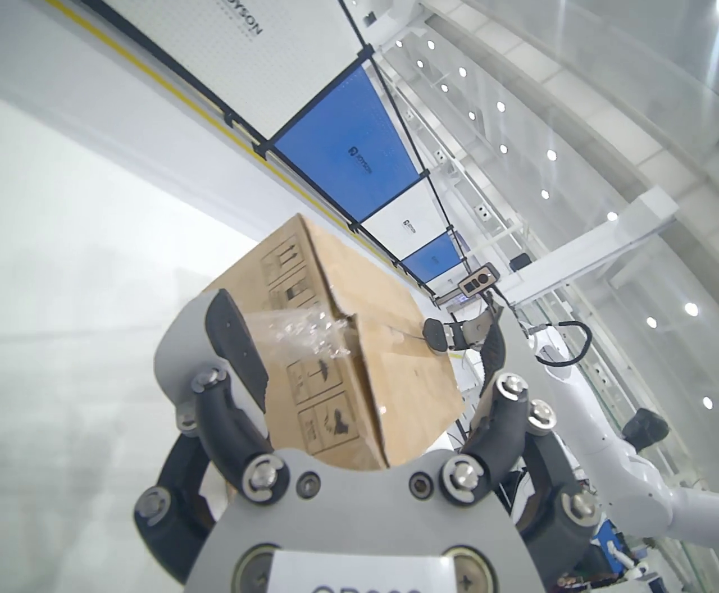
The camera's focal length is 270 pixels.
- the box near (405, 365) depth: 28 cm
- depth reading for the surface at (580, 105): 442 cm
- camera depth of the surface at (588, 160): 497 cm
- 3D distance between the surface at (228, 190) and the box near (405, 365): 170 cm
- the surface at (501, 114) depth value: 585 cm
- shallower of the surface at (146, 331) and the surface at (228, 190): The surface at (146, 331)
